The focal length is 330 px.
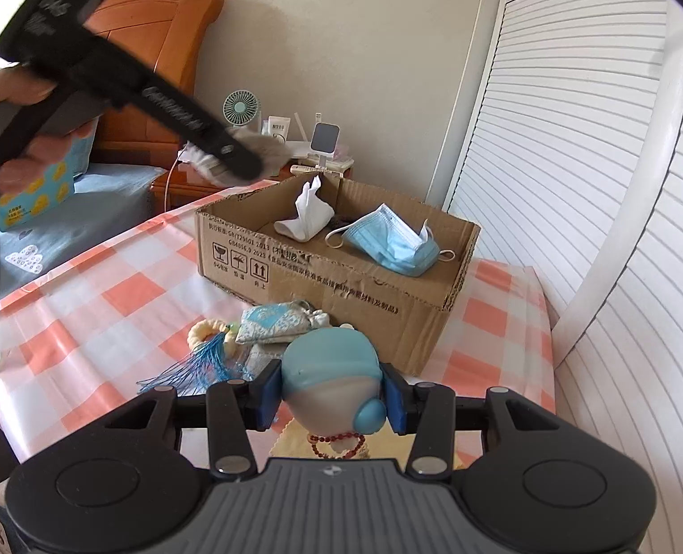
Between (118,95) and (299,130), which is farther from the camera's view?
(299,130)

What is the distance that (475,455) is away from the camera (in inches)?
8.55

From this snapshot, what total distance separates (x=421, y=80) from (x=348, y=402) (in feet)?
3.508

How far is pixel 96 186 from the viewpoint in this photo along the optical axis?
0.674 metres

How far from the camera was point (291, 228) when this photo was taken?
15.87 inches

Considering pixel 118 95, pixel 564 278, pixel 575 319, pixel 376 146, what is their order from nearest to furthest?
pixel 118 95 → pixel 575 319 → pixel 564 278 → pixel 376 146

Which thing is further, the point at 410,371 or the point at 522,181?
the point at 522,181

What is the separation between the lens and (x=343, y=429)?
118 mm

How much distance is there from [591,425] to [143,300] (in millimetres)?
518

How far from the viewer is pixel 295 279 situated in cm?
28.3

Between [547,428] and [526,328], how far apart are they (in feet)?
1.180

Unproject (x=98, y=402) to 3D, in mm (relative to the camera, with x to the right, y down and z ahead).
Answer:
(-187, 94, 192)

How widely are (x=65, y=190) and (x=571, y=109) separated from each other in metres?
1.111

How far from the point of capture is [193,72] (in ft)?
2.546

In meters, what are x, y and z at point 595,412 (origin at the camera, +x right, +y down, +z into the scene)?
(0.295, 0.152, 0.277)

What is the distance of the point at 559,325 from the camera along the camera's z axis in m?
0.384

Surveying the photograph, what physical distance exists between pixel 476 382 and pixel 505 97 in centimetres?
77.6

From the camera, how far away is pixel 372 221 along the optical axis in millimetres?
408

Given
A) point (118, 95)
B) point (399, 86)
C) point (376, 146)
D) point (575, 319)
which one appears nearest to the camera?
point (118, 95)

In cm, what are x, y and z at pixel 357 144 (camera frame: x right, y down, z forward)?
(5.3, -43.9, 104.0)

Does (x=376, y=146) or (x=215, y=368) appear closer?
(x=215, y=368)

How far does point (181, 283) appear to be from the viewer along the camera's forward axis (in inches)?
13.16

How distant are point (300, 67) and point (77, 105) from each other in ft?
3.208
